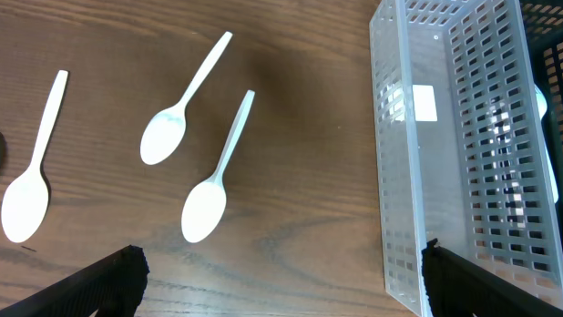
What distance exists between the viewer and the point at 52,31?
30.6 centimetres

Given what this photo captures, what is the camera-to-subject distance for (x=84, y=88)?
300mm

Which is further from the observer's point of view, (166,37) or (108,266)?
(166,37)

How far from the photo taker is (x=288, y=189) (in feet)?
1.024

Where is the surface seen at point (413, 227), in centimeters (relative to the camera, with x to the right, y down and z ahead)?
(11.1, 5.8, 24.8)

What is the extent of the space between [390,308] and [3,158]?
408 millimetres

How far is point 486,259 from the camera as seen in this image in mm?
309

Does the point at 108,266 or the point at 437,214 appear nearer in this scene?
the point at 108,266

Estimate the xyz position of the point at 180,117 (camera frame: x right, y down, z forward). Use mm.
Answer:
(-104, -43, 305)

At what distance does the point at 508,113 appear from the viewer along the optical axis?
28.8 cm

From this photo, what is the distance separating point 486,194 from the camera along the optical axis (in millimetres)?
314

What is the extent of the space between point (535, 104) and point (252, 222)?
0.935 feet

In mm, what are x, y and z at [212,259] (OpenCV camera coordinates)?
(-67, 98, 289)

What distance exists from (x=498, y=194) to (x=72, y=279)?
1.163 ft

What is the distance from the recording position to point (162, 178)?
0.295 meters

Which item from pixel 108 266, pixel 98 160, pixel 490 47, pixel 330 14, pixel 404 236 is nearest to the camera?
pixel 108 266

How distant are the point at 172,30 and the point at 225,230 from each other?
8.85 inches

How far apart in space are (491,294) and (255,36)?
0.332m

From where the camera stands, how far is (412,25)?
369mm

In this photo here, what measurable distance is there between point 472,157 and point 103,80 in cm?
41.1

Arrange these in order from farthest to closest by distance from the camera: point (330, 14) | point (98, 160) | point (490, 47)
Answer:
point (330, 14)
point (490, 47)
point (98, 160)

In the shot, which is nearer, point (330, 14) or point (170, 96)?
point (170, 96)

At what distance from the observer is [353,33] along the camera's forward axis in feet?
1.182
